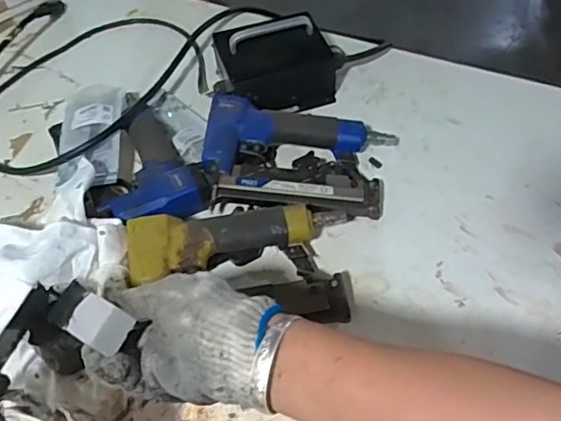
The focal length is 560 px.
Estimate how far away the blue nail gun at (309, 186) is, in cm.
59.5
